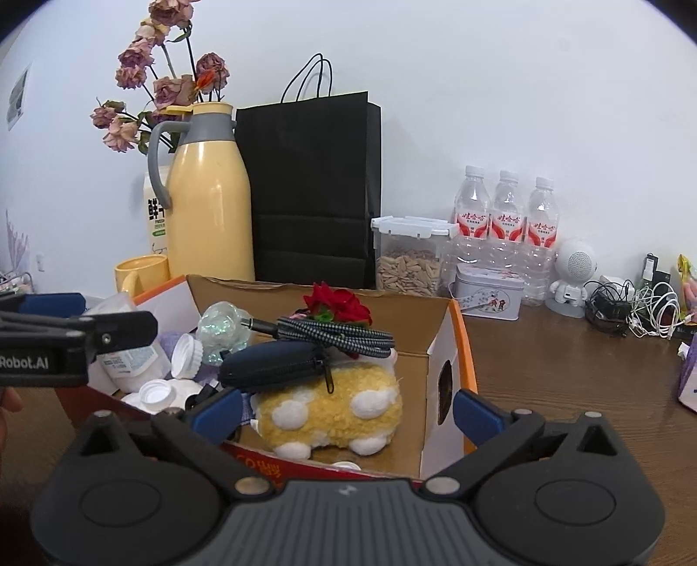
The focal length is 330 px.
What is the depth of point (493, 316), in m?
0.457
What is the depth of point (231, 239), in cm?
43.9
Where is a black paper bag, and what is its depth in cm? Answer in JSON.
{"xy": [310, 156], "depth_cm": 47.3}
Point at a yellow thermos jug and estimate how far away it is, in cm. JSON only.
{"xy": [207, 201], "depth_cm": 40.0}
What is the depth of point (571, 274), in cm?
46.6
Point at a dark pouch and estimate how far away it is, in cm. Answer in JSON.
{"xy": [277, 364], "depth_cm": 19.0}
